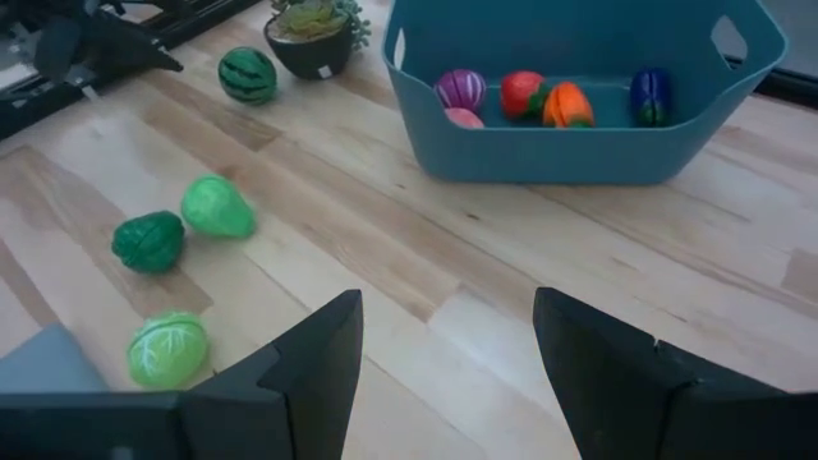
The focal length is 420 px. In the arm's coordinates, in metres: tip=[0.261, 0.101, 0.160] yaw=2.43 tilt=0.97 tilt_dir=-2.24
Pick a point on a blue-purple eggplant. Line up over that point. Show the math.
Blue-purple eggplant: at (652, 81)
Where the gripper would land: (445, 430)
Error right in the image ≈ 0.214 m
Error up in the image ≈ 0.301 m
Image right, in the arm's axes = (cos(yaw), sin(yaw)) = (cos(2.43), sin(2.43)) = (-0.757, 0.653)
Image up, in the arm's axes = (-sin(yaw), cos(yaw)) = (-0.653, -0.757)
Move = error right · image right + error up · image up = 0.214 · (-0.757, 0.653) + 0.301 · (-0.653, -0.757) = (-0.359, -0.088) m
Goal = tip + move = (0.261, 0.101) + (-0.359, -0.088) = (-0.098, 0.013) m
Distance to move = √((-0.359)² + (-0.088)²) = 0.370 m
Lined up to begin with (within 0.02 m)? 0.370 ≥ 0.02, so no
